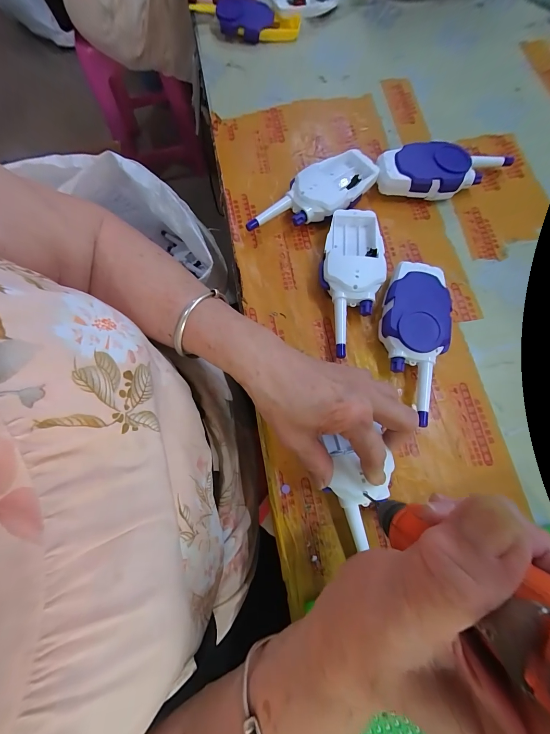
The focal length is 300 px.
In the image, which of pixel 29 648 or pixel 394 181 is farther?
pixel 394 181

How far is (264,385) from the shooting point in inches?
8.33

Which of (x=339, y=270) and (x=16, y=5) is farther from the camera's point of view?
(x=16, y=5)

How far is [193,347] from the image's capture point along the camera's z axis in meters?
0.239

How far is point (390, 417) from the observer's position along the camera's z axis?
0.219 m

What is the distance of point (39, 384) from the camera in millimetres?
138

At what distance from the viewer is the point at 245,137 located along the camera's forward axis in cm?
40.6

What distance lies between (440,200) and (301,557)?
426 mm

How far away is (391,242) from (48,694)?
0.421 meters

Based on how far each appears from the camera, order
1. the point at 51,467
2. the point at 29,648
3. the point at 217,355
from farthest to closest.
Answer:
the point at 217,355
the point at 51,467
the point at 29,648

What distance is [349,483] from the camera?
249 mm

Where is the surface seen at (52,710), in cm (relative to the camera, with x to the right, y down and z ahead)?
(-8.0, 12.4, 10.7)

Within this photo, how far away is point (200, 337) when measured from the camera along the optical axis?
225 mm

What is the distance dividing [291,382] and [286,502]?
0.134m

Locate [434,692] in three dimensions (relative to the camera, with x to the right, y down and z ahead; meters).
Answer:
(0.054, 0.109, 0.099)

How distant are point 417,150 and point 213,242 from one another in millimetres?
285

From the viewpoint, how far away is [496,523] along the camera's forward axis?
0.274 feet

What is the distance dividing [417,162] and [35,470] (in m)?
0.452

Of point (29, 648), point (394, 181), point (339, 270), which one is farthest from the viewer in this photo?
point (394, 181)

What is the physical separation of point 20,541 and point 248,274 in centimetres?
29.6

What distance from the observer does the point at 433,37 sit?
1.594ft

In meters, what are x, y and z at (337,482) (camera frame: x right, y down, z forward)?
(0.053, 0.098, 0.253)

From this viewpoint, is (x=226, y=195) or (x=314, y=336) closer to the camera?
(x=314, y=336)
